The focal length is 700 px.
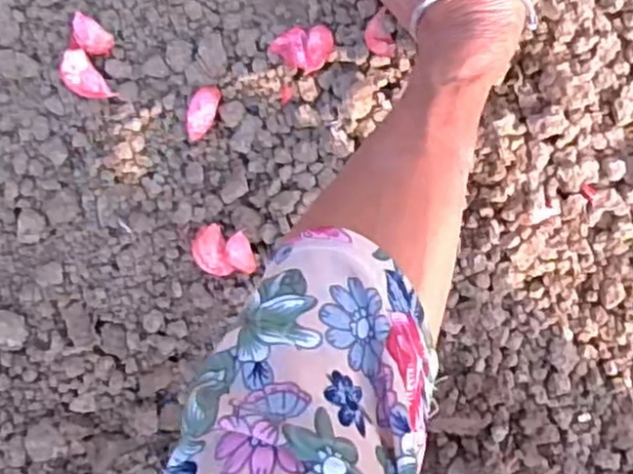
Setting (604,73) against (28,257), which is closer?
(604,73)

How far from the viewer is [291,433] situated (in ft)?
0.63

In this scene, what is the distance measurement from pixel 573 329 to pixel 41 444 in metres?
0.37

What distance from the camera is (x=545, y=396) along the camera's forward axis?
1.453ft

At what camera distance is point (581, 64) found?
41.8cm

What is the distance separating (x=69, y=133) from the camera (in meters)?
0.47

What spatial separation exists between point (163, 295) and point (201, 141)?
0.348 ft

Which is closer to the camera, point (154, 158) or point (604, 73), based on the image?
point (604, 73)

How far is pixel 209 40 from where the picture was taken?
1.505 ft

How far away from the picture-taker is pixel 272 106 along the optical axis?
1.519 ft

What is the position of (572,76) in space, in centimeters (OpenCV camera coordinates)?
(15.3, -9.6, 41.1)

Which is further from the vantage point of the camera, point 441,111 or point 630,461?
point 630,461

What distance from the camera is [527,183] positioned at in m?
0.43

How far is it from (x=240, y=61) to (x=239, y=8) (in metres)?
0.03

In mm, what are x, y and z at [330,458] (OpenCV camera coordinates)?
(4, 60, 189)

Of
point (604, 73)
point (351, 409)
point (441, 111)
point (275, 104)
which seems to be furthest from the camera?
point (275, 104)

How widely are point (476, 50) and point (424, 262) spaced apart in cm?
13.3

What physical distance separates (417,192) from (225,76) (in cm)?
22.6

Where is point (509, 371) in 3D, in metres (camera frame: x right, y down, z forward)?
(0.124, 0.087, 0.445)

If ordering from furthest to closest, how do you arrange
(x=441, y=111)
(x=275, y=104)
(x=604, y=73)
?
(x=275, y=104) > (x=604, y=73) > (x=441, y=111)

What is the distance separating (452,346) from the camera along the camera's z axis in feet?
1.47

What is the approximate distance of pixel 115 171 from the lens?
1.546 feet

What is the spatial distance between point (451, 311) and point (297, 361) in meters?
0.24
